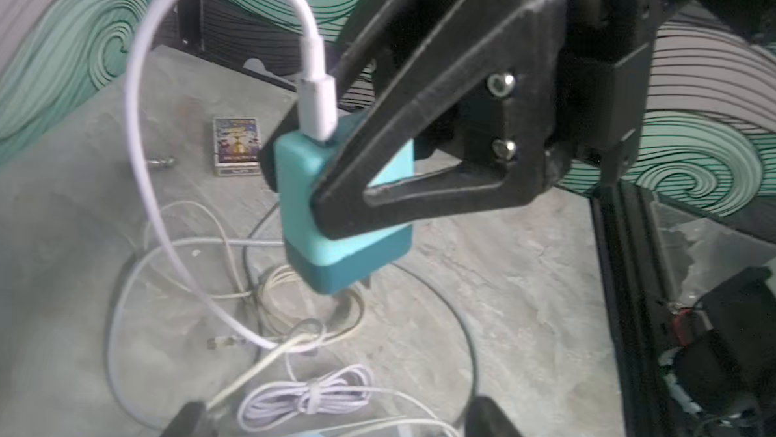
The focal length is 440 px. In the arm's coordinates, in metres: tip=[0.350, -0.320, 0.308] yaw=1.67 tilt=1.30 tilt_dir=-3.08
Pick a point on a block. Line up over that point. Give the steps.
Block: at (348, 247)
Where the gripper would land: below the image
Offset right in the image ≈ 0.004 m
Offset up in the image ≈ 0.043 m
Image right, in the arm's axes = (cos(yaw), sin(yaw)) = (cos(1.67), sin(1.67)) = (-0.099, 0.995)
Image up, in the arm's axes = (-sin(yaw), cos(yaw)) = (-0.995, -0.099)
Move = offset right × image right + offset up × image up = 0.004 × (-0.099, 0.995) + 0.043 × (-0.995, -0.099) = (-0.043, 0.000) m
Target = tip + move = (0.350, -0.320) + (-0.043, 0.000) = (0.307, -0.320) m
Distance to move = √((-0.043)² + 0.000²) = 0.043 m
Lined up before the move (within 0.02 m)? 0.043 ≥ 0.02, so no
